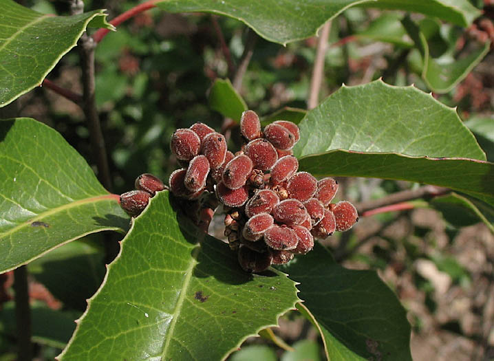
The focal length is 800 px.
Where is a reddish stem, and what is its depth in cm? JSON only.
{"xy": [389, 209], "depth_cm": 22.6}
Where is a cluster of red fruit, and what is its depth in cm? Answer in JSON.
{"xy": [257, 191], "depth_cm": 15.8}
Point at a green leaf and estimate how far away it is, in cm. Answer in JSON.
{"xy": [175, 296], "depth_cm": 15.3}
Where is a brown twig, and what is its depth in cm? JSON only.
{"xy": [399, 200], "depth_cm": 22.2}
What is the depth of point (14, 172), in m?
0.166
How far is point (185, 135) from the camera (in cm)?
15.9
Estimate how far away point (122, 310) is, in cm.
14.7
